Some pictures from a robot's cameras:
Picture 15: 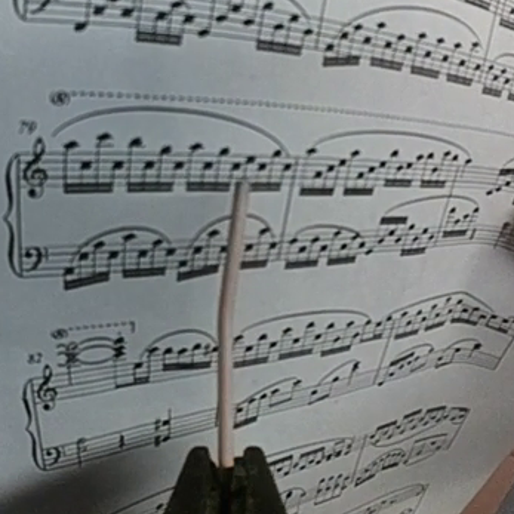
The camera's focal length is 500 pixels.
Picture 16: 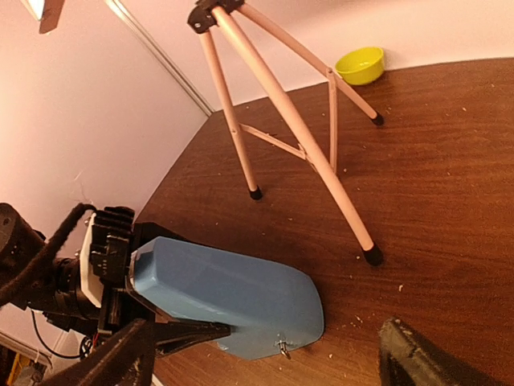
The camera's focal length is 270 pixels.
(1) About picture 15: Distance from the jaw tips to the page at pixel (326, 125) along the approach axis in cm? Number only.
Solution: 3.0
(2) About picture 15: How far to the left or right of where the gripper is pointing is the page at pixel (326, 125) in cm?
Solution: 1.9 to the right
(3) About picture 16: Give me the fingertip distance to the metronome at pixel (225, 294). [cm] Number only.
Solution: 12.2
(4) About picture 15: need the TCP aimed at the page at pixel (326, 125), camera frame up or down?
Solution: up
